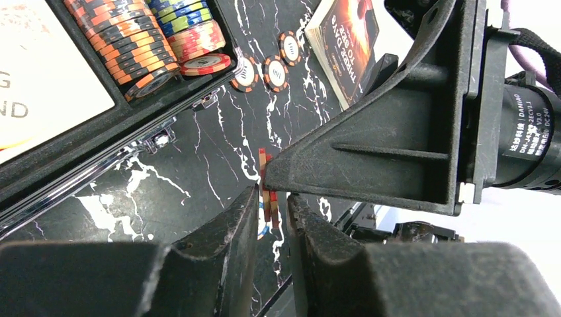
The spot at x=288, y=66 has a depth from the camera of 33.9cm.
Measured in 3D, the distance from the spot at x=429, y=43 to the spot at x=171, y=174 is 19.1cm.
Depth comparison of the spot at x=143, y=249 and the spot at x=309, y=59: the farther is the spot at x=309, y=59.
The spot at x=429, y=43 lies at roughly 12.9cm from the camera.
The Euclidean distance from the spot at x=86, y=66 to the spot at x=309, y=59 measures 27.5cm.
